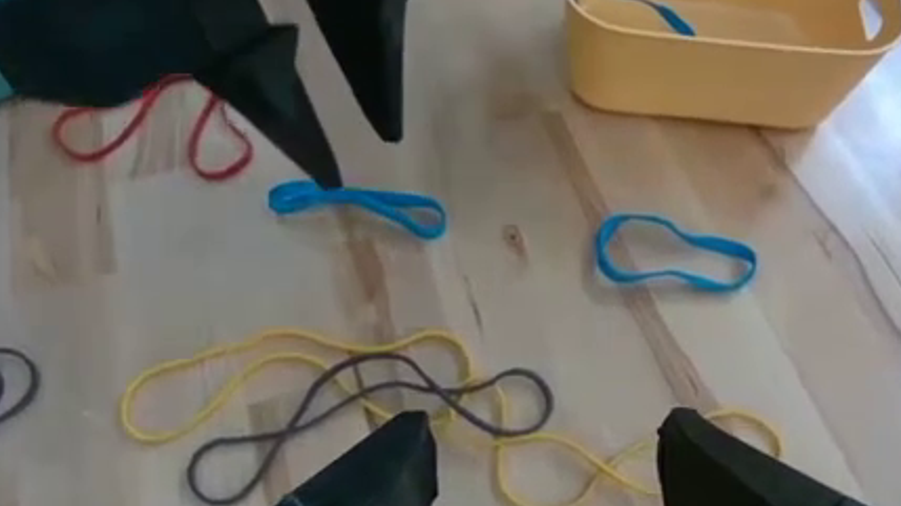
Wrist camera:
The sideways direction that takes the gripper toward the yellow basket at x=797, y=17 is right.
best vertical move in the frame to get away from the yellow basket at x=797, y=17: down
